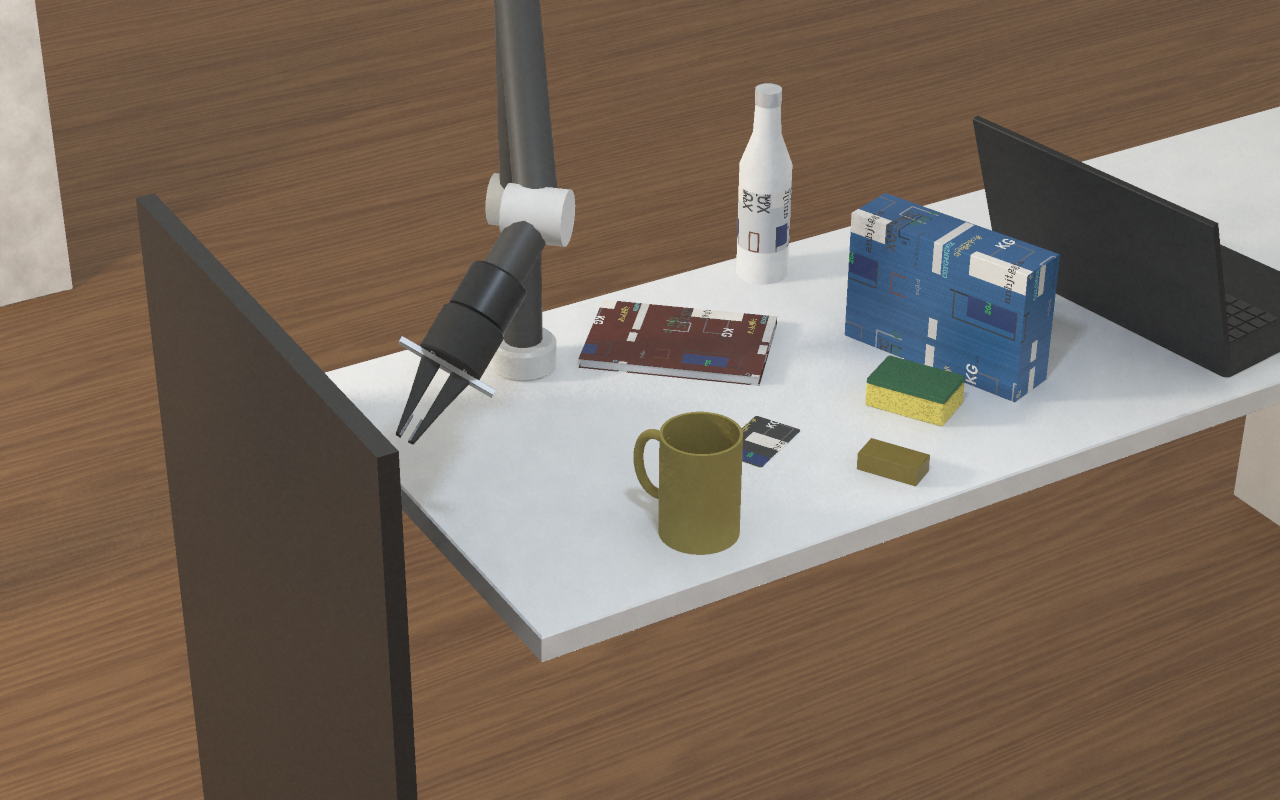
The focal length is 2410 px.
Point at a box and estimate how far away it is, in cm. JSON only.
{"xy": [951, 295], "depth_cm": 254.9}
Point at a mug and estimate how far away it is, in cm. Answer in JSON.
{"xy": [696, 481], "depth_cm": 226.5}
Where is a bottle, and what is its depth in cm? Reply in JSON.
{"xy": [764, 195], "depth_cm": 271.5}
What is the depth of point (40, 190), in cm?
396.7
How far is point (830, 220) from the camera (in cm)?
432.4
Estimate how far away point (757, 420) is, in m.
2.52
